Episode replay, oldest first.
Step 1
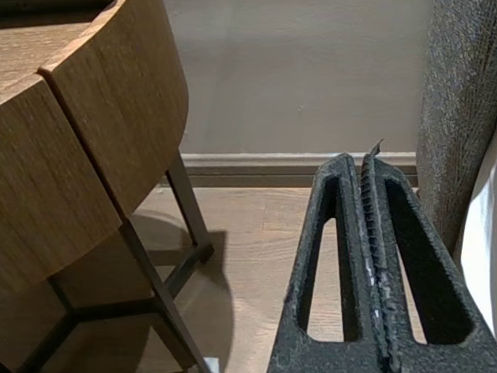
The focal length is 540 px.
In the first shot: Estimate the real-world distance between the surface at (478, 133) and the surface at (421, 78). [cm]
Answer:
About 33.4 cm, straight-line.
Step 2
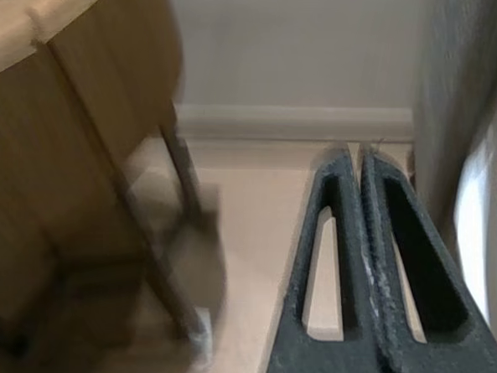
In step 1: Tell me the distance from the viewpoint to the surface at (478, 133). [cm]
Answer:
It's roughly 44.0 cm from the lens.
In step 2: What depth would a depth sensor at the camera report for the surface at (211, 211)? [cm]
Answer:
Its depth is about 99.2 cm.
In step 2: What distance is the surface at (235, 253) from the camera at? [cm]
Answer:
92.1 cm, roughly.
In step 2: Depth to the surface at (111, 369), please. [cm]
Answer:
The camera is 81.4 cm from the surface at (111, 369).
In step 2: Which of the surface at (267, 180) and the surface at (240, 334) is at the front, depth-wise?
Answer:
The surface at (240, 334), by the look of it.
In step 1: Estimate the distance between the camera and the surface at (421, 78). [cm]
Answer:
It's about 75.1 cm away.
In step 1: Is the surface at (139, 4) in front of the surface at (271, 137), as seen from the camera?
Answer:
Yes.
